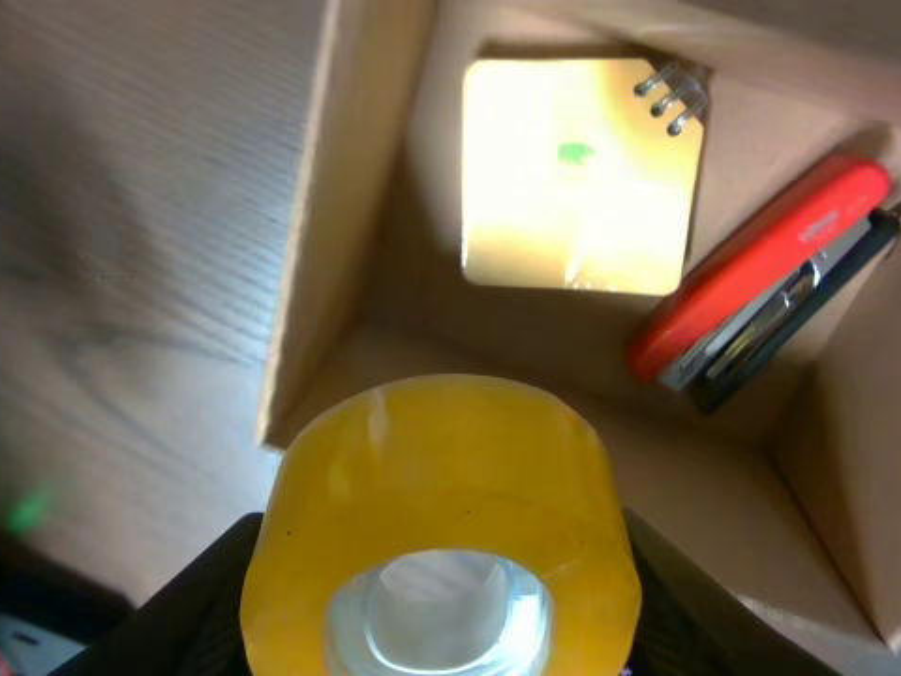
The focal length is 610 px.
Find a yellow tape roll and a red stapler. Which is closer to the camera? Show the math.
Yellow tape roll: pixel (442, 517), depth: about 6.3 cm
Red stapler: pixel (755, 273), depth: about 20.4 cm
Compare the depths: 6.3 < 20.4
Answer: yellow tape roll
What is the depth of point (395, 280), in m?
0.249
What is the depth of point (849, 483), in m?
0.197
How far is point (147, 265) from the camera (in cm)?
26.6
